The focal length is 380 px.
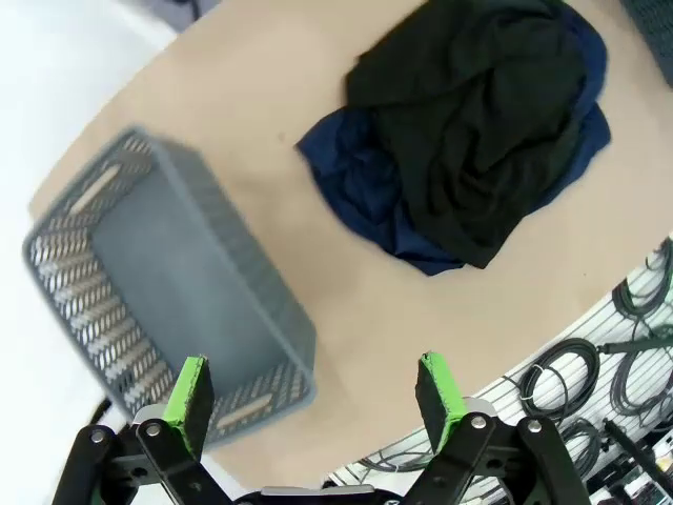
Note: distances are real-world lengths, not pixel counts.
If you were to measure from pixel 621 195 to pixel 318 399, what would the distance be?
494 mm

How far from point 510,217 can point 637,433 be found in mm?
746

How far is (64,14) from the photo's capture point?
27.14 inches

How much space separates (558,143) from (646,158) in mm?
189

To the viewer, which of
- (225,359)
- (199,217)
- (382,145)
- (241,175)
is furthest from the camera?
(225,359)

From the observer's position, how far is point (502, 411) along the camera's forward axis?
619 mm

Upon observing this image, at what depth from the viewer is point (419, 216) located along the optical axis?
389 mm

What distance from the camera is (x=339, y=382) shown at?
475 mm

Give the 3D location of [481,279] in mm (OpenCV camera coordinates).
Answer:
(174, 30, 437)

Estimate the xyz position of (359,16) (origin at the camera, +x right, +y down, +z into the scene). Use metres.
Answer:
(0.026, -0.275, 0.380)

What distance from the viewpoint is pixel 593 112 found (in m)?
0.368

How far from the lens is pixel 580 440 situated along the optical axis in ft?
2.069

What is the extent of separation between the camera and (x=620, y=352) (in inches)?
21.90

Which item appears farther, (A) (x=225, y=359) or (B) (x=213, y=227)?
(A) (x=225, y=359)

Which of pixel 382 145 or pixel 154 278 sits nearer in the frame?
pixel 382 145

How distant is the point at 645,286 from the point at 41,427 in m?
1.104

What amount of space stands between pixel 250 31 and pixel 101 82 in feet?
2.328

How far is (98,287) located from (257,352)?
0.226 metres

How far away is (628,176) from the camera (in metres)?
0.397

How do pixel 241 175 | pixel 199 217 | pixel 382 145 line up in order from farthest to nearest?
1. pixel 241 175
2. pixel 382 145
3. pixel 199 217

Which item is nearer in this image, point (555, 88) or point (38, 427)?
point (555, 88)

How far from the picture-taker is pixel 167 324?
0.464 metres

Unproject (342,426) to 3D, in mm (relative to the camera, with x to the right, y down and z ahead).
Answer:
(8, 235, 488)
